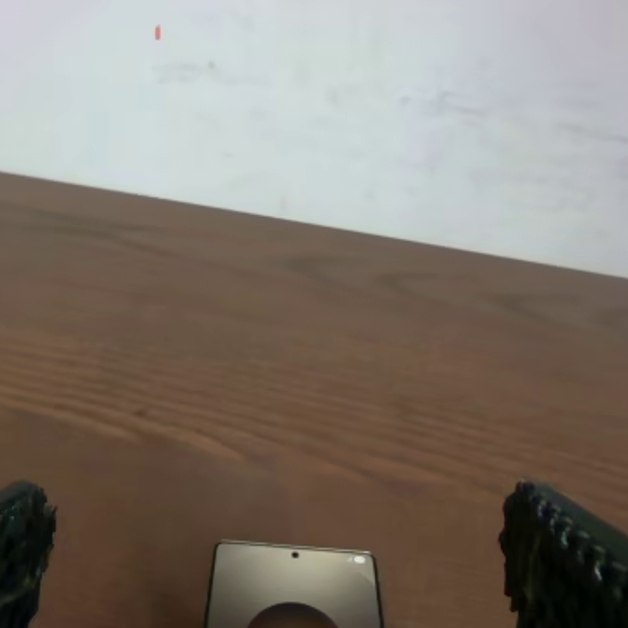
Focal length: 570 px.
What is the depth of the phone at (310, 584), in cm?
25.3
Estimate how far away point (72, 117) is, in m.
0.584
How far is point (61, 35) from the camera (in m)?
0.545
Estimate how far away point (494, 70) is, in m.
0.517
